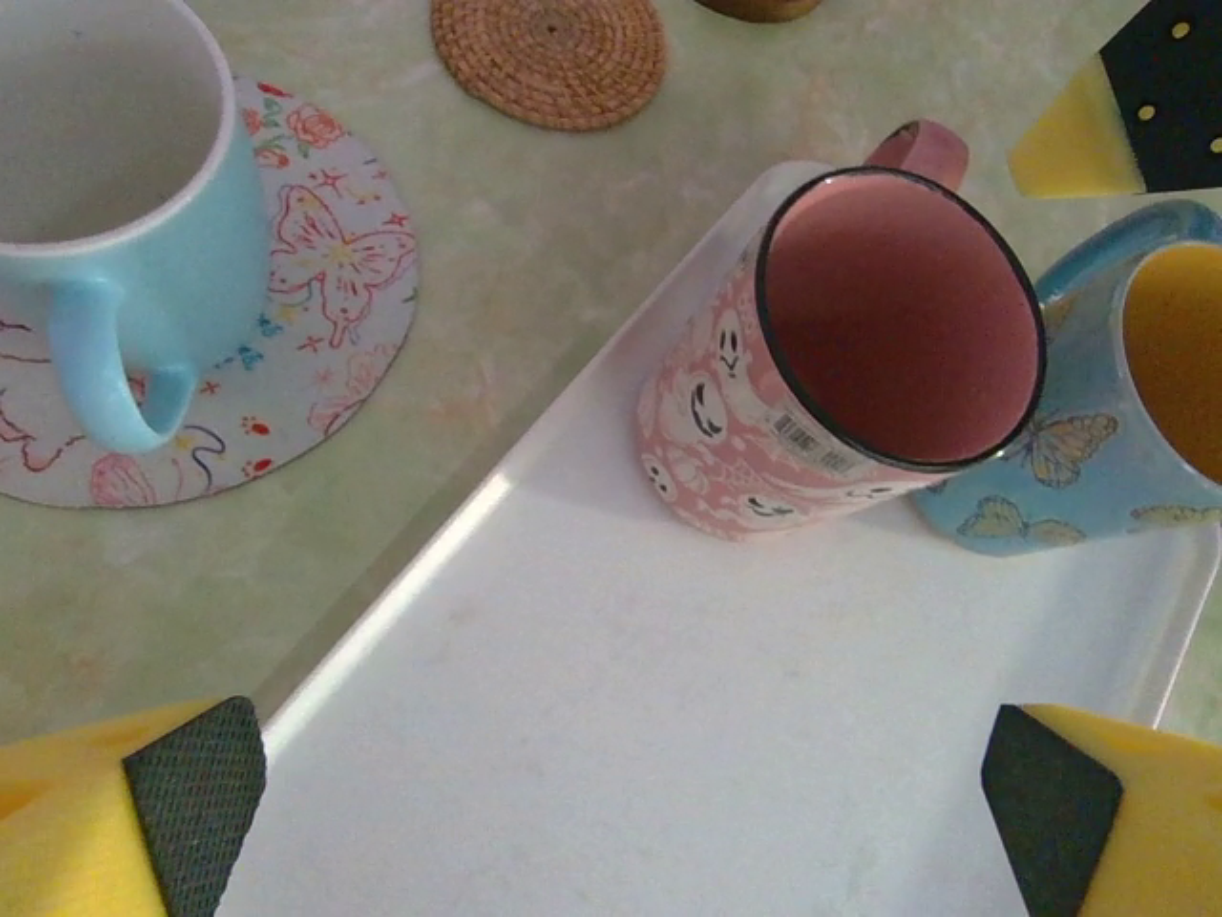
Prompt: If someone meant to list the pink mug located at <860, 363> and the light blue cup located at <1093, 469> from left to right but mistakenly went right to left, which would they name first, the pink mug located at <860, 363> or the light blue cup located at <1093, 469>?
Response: The light blue cup.

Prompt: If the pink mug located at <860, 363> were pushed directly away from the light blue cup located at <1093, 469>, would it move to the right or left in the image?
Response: Left.

